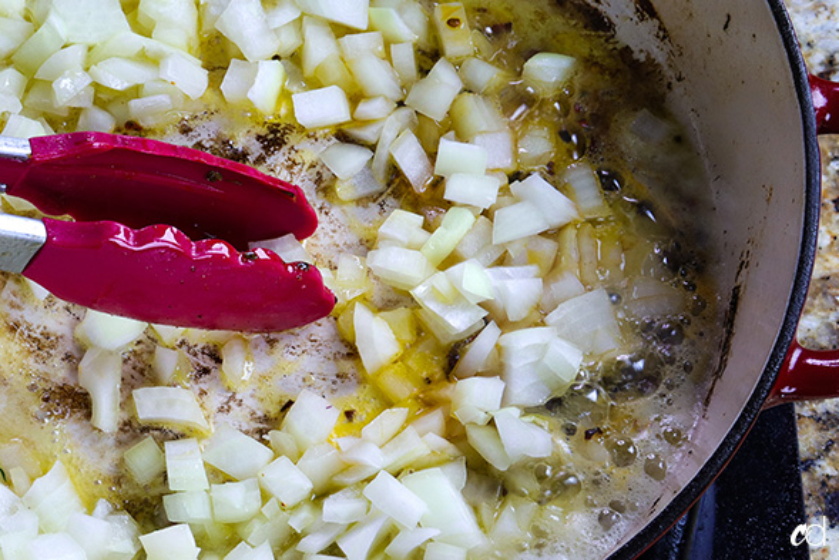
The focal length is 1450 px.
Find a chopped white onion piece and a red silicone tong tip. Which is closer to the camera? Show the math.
Chopped white onion piece: pixel (87, 19), depth: about 37.6 cm
Red silicone tong tip: pixel (150, 187), depth: about 33.3 cm
Depths: 33.3 < 37.6
Closer to the camera: red silicone tong tip
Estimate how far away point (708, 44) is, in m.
0.38
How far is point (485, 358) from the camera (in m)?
0.36
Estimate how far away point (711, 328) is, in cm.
36.8
